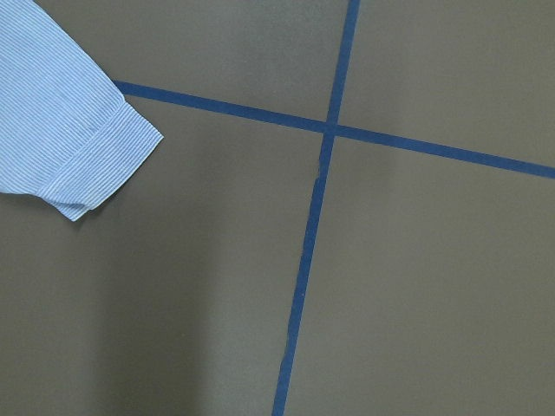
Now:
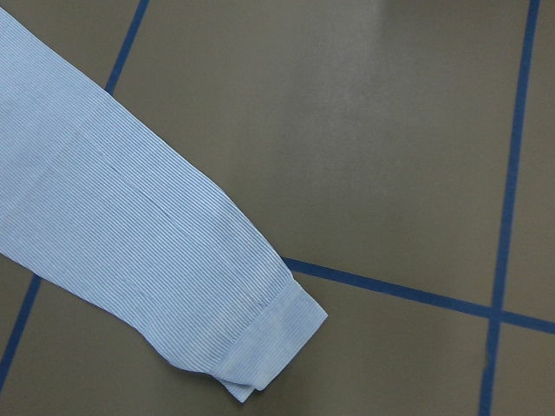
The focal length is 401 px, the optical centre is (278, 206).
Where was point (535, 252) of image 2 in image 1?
[373, 67]
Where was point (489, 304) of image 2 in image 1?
[324, 120]
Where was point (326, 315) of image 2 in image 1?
[161, 137]
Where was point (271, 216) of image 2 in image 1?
[99, 35]
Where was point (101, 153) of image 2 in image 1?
out of view
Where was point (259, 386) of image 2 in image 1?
[91, 205]
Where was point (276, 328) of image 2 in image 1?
[108, 151]
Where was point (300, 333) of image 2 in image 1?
[134, 154]
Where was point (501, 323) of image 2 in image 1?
[335, 137]
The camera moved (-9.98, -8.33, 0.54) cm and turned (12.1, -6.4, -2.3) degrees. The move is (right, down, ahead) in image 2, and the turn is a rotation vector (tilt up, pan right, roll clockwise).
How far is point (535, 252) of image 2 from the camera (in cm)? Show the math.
Match in image 1: (373, 67)
Lens distortion: small
Without the rotation = (373, 67) rotated by (-12.1, 6.4, 2.3) degrees = (420, 158)
Disparity in x = 420 - 535 = -115 px
Pixels from centre = 420 - 278 = 142 px
Depth = (focal length × move right - pixels from centre × move ahead) / disparity = (401 × (-9.98) - 142 × 0.54) / (-115) = (-4001.98 - 76.68) / (-115) = -4078.66 / (-115) = 35.5 cm
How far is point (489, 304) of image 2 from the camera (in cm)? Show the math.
Match in image 1: (324, 120)
Lens distortion: small
Without the rotation = (324, 120) rotated by (-12.1, 6.4, 2.3) degrees = (371, 208)
Disparity in x = 371 - 489 = -118 px
Pixels from centre = 371 - 278 = 93 px
Depth = (focal length × move right - pixels from centre × move ahead) / disparity = (401 × (-9.98) - 93 × 0.54) / (-118) = (-4001.98 - 50.22) / (-118) = -4052.2 / (-118) = 34.3 cm
